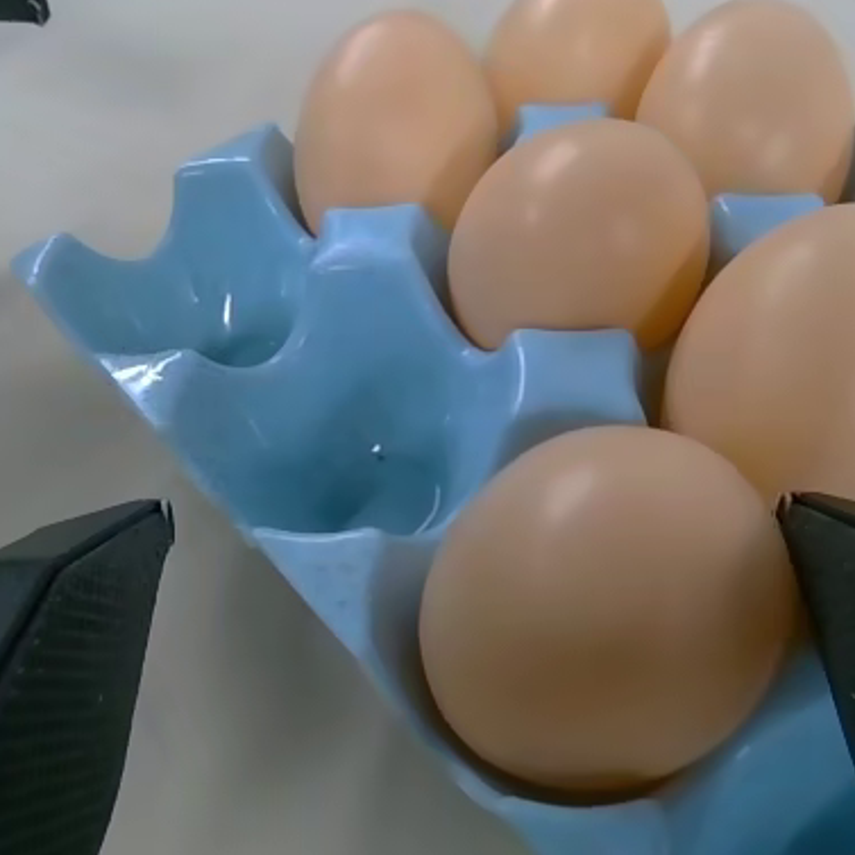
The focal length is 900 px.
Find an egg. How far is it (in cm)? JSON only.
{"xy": [611, 602], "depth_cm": 8.5}
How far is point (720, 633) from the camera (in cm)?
8.7
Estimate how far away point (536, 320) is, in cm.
13.2
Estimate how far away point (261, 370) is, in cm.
14.3
